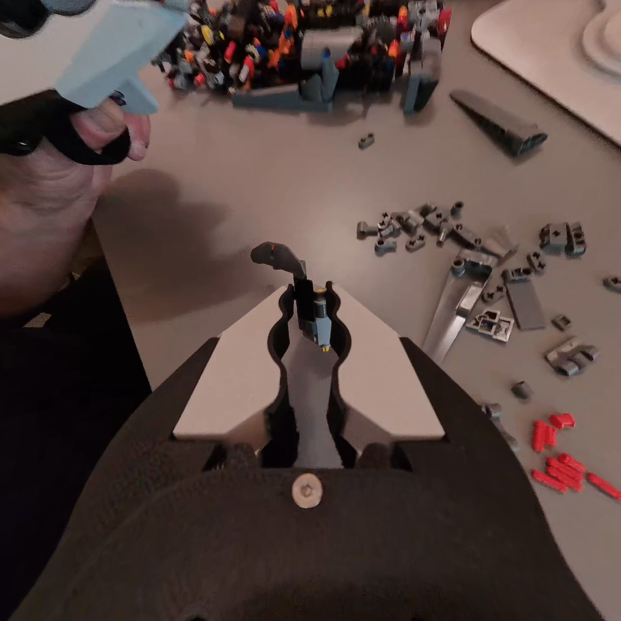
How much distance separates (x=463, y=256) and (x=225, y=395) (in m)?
0.172

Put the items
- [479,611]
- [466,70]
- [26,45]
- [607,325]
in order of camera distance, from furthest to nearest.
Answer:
1. [466,70]
2. [607,325]
3. [26,45]
4. [479,611]

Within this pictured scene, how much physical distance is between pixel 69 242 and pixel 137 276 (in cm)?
8.6

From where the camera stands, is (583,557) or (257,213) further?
(257,213)

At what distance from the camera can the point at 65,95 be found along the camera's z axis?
0.115 meters

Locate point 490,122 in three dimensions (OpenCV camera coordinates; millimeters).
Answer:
(142, -149, 206)

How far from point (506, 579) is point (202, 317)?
201mm

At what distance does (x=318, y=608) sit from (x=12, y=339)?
318 mm

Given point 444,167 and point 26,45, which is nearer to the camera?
point 26,45

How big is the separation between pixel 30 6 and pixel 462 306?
10.51 inches

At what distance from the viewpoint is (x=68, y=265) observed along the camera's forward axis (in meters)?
0.264

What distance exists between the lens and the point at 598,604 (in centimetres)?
12.6

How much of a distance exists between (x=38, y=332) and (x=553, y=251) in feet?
1.435

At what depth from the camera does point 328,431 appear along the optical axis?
0.165 m

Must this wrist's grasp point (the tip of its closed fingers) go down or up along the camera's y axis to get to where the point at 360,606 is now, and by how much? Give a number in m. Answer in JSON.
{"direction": "down", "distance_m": 0.057}

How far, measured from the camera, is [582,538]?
13.4cm

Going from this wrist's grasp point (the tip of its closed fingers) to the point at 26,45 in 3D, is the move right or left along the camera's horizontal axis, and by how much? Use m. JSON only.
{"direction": "left", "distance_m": 0.118}

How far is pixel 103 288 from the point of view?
331 millimetres

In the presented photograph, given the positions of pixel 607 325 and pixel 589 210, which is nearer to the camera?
pixel 607 325

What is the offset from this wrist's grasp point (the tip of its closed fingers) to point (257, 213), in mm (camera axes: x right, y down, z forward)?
(-45, -68, 69)

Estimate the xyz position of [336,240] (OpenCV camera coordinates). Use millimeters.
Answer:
(20, -55, 204)

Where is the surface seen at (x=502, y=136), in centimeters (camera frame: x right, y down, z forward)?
(15.4, -13.9, 20.8)

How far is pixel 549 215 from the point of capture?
0.607 feet

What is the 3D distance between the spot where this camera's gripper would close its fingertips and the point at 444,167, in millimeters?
156

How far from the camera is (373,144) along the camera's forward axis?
225mm

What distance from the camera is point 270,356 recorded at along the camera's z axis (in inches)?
3.34

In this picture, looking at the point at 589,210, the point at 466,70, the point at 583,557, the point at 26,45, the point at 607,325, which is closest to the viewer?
the point at 26,45
